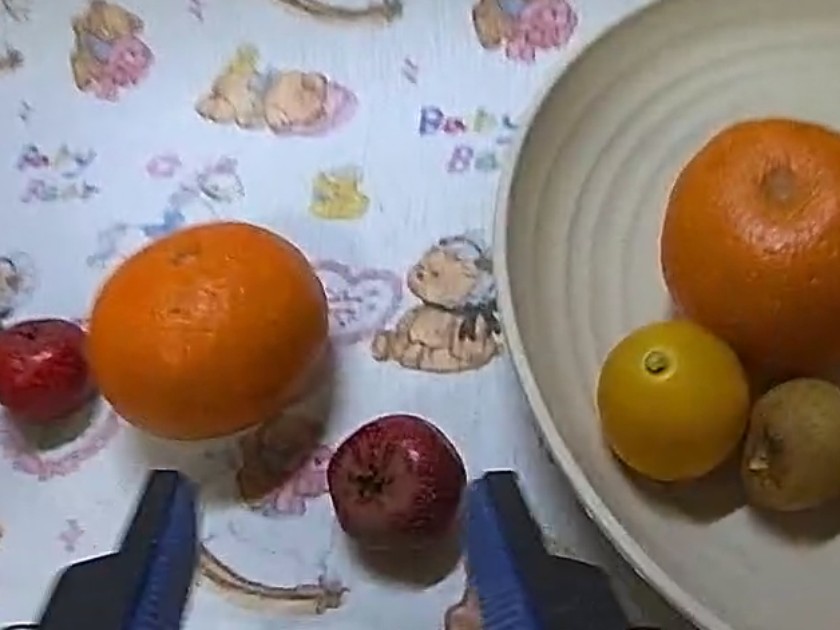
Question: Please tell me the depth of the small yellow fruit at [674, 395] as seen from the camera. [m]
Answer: About 0.127 m.

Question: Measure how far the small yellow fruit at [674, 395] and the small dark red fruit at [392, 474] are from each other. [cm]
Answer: About 5.1 cm.

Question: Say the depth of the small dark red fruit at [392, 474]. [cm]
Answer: About 14.3 cm.

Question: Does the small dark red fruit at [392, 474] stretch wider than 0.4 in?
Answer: Yes.

